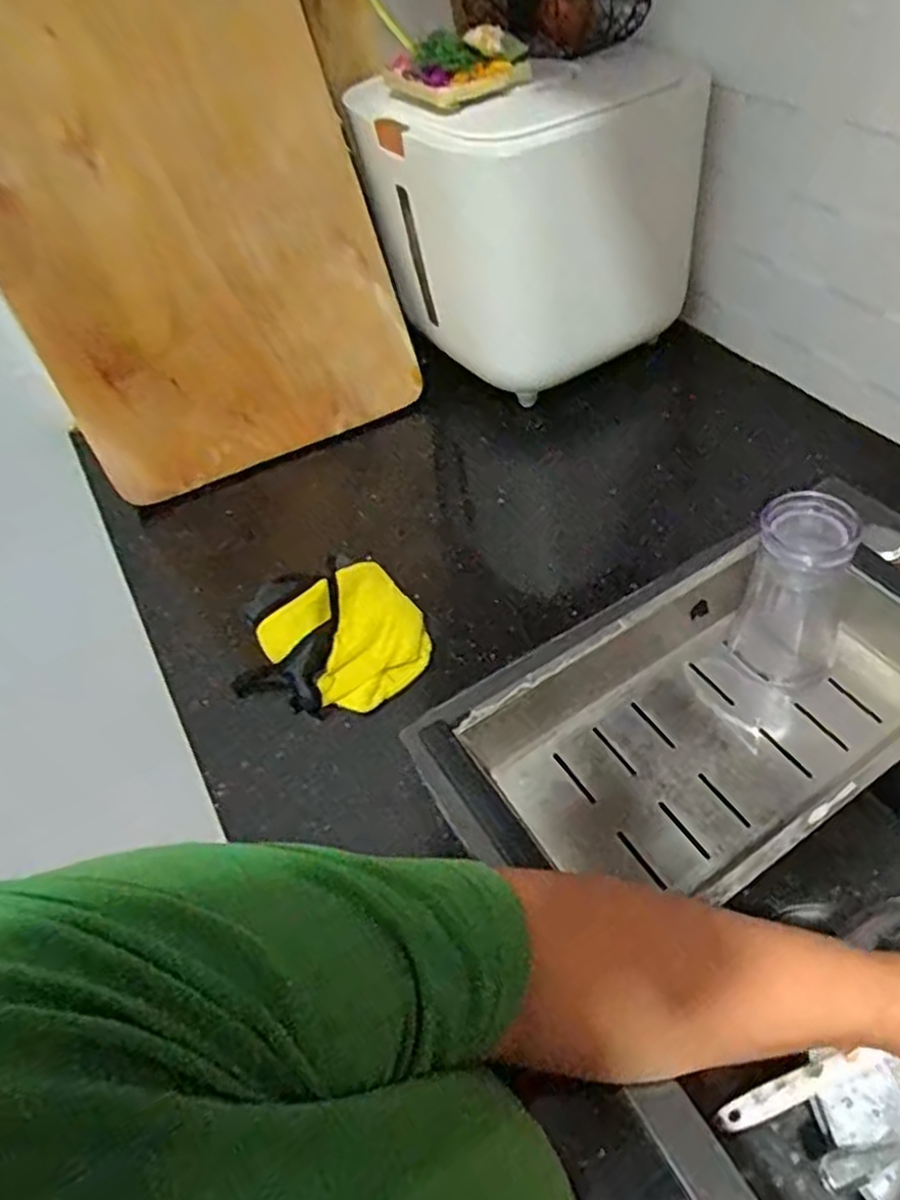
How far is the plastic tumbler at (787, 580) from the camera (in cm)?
54.4
